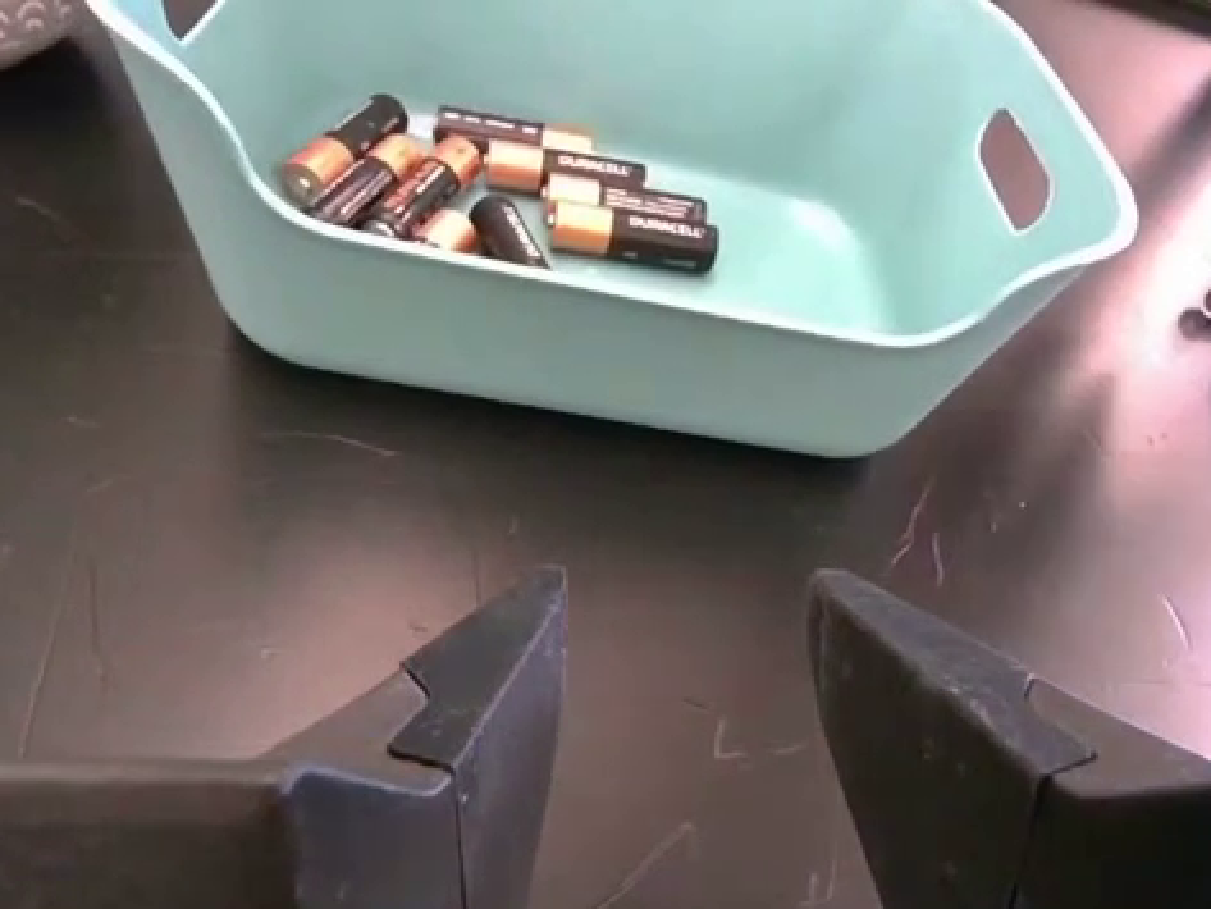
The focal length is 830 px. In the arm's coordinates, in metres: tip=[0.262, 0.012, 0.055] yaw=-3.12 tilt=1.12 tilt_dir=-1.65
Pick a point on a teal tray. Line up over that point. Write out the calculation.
Teal tray: at (818, 282)
Where the gripper would land: (591, 835)
Error right in the picture ≈ 0.070 m
Error up in the picture ≈ 0.178 m
Picture right, in the arm's axes = (cos(yaw), sin(yaw)) = (cos(-3.12), sin(-3.12)) = (-1.000, -0.022)
Picture up, in the arm's axes = (-sin(yaw), cos(yaw)) = (0.022, -1.000)
Move = error right · picture right + error up · picture up = 0.070 · (-1.000, -0.022) + 0.178 · (0.022, -1.000) = (-0.066, -0.180) m
New position = tip + move = (0.262, 0.012) + (-0.066, -0.180) = (0.196, -0.168) m
Distance to move = √((-0.066)² + (-0.180)²) = 0.192 m
Lined up before the move (within 0.02 m)? 0.192 ≥ 0.02, so no
